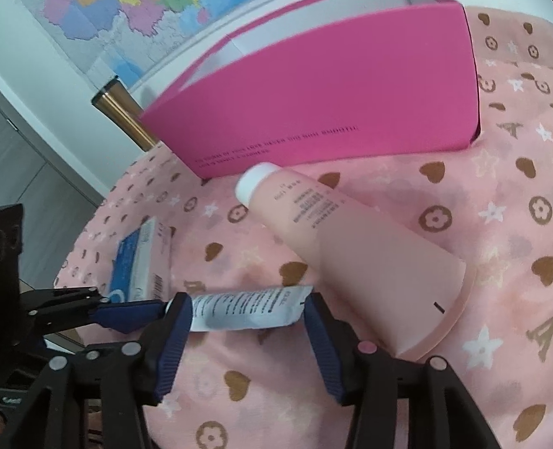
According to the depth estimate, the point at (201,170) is 27.0 cm from the camera.
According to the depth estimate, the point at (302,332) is 12.6 cm from the camera.
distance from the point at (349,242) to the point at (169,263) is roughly 16.1 cm
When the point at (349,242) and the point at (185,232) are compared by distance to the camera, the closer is the point at (349,242).
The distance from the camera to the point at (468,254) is 10.6 cm.
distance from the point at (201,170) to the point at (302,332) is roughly 20.7 cm
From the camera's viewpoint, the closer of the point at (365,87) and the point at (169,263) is the point at (365,87).
